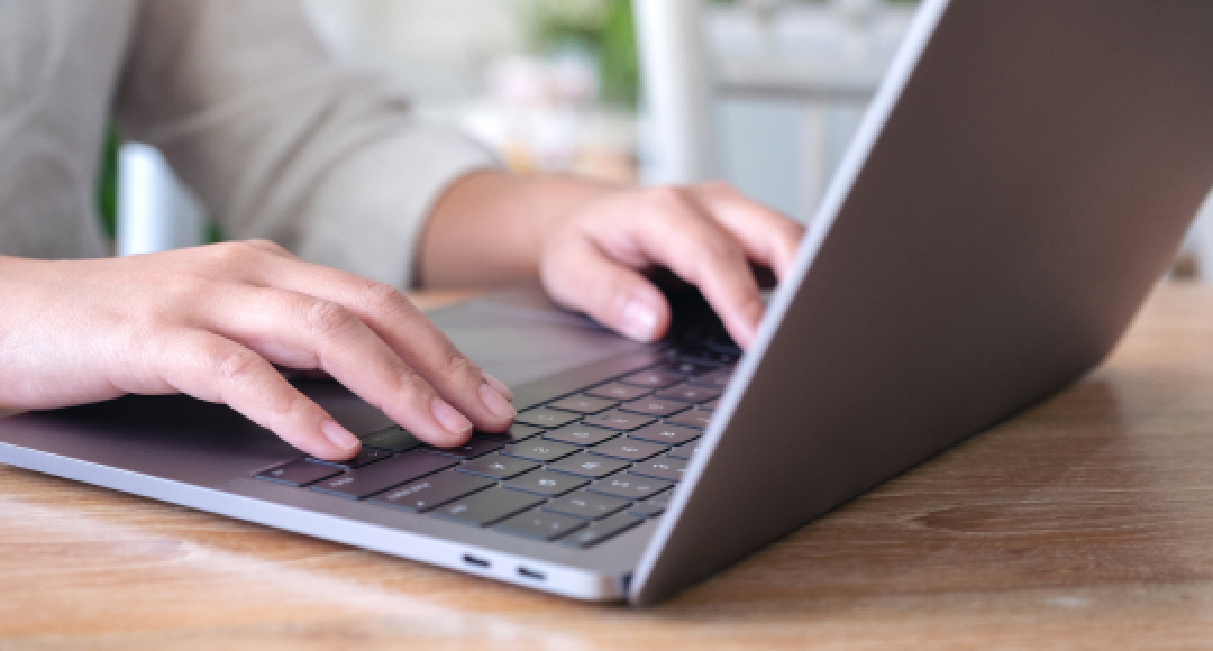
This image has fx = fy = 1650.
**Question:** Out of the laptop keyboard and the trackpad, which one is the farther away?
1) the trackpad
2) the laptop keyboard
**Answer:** 1

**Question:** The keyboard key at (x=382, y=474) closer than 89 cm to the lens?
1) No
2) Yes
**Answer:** 2

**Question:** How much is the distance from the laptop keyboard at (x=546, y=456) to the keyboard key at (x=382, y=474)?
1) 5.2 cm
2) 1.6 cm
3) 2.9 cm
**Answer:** 1

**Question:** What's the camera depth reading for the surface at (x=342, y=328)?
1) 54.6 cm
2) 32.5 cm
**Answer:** 1

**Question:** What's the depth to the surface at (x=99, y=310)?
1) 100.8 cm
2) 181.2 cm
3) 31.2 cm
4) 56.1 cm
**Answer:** 4

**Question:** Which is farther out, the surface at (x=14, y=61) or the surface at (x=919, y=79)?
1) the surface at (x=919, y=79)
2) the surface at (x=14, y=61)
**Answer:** 2

